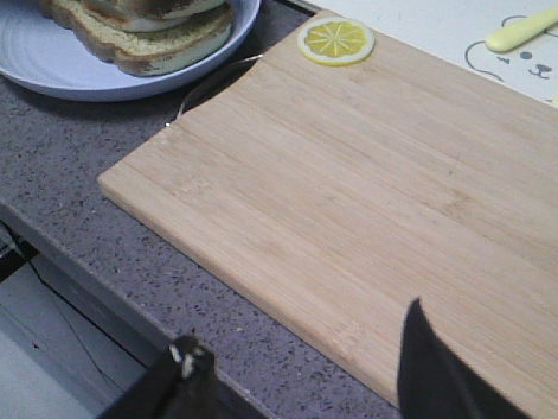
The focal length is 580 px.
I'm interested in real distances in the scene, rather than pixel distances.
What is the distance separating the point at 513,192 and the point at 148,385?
1.015 ft

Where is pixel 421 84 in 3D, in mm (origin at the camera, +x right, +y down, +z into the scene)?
(102, -89, 417)

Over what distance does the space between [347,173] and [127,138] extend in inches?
6.29

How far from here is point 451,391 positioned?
3.40 inches

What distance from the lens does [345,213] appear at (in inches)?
13.58

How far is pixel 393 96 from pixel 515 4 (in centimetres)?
18.1

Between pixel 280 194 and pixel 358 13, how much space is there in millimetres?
222

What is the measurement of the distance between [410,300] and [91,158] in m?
0.233

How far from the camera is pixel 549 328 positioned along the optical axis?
29.5 centimetres

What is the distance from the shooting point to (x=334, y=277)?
1.043 feet

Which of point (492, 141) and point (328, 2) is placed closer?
point (492, 141)

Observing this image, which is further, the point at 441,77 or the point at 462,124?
the point at 441,77

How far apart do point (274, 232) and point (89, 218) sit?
12.0 centimetres

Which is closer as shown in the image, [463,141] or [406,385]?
[406,385]

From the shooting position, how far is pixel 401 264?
32.2 centimetres

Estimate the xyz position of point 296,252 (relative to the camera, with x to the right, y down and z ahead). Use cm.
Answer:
(1.0, 2.4, 32.9)

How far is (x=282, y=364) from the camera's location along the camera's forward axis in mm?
303

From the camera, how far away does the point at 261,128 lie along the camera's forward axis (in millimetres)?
392

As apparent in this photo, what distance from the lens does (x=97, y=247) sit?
35.4 cm

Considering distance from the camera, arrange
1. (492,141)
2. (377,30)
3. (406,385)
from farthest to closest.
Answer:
(377,30)
(492,141)
(406,385)

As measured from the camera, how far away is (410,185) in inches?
14.06

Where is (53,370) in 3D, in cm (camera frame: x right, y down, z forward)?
(-45.8, 32.8, 120.3)

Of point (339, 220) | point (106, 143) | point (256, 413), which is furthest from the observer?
point (106, 143)
